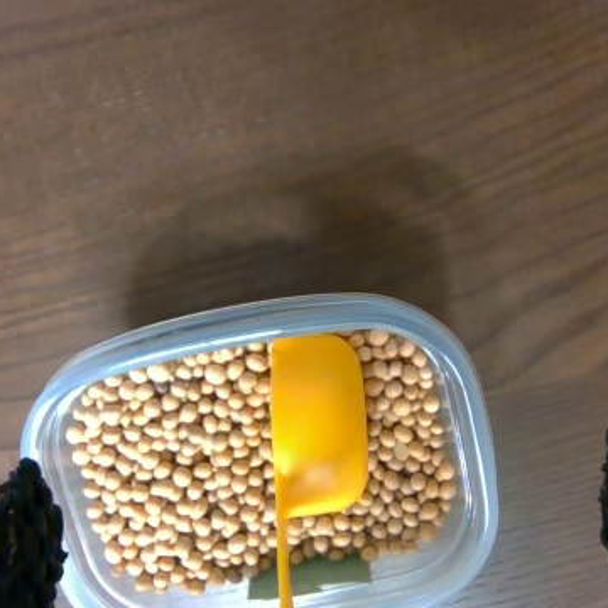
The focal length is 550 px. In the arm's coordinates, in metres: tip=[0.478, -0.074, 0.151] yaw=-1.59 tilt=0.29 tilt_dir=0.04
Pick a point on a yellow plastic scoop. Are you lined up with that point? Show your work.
Yellow plastic scoop: at (316, 404)
Spot straight below the gripper: (315, 367)
Offset right in the image ≈ 0.001 m
Offset up in the image ≈ -0.012 m
Image right, in the arm's axes = (cos(yaw), sin(yaw)) = (cos(-1.59), sin(-1.59)) = (-0.019, -1.000)
Image up, in the arm's axes = (-sin(yaw), cos(yaw)) = (1.000, -0.019)
Move = offset right · image right + offset up · image up = 0.001 · (-0.019, -1.000) + (-0.012) · (1.000, -0.019) = (-0.012, -0.001) m
Target = tip + move = (0.478, -0.074) + (-0.012, -0.001) = (0.466, -0.075) m
Length of the move = √((-0.012)² + (-0.001)²) = 0.012 m
Lined up (within 0.02 m)? 0.012 < 0.02, so yes
